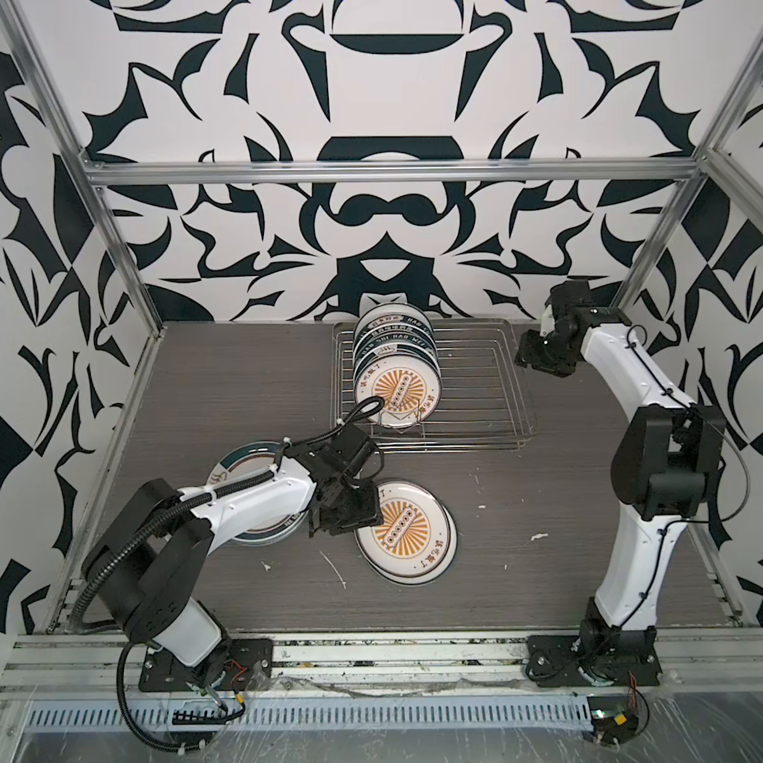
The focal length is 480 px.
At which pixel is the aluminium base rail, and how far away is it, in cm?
(756, 666), 77.1 cm
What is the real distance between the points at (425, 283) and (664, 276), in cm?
53.2
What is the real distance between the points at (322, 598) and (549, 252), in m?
0.89
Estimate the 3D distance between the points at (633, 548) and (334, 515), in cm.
40.6
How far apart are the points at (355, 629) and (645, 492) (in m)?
0.50
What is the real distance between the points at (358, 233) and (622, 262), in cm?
63.2
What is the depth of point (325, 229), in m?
1.07
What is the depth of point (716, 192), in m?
0.87
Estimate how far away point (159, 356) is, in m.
1.21
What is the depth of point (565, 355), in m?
0.81
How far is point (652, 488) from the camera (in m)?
0.56
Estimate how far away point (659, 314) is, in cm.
109.0
